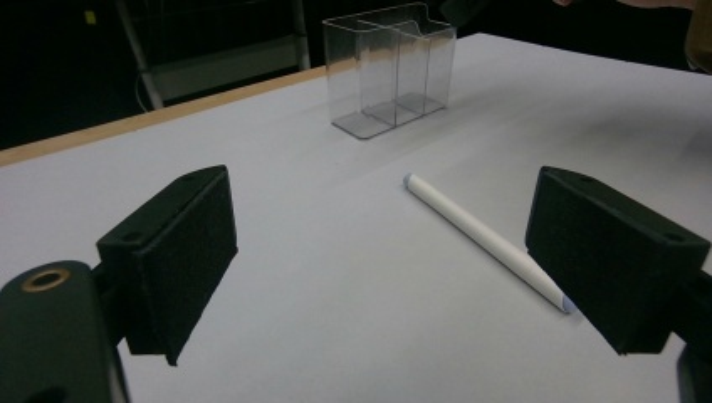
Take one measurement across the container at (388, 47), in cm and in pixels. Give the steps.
Actual span ≈ 13.2 cm
Opposite edges: (328, 75), (450, 66)
Span in the image = √((450 - 328)² + (75 - 66)²) = 122 px
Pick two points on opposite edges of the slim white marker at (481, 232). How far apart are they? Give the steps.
Actual span ≈ 14.2 cm
Opposite edges: (408, 175), (574, 306)
Span in the image = √((574 - 408)² + (306 - 175)²) = 211 px
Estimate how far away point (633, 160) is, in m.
0.315
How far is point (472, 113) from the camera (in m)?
0.406
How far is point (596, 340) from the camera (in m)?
0.184
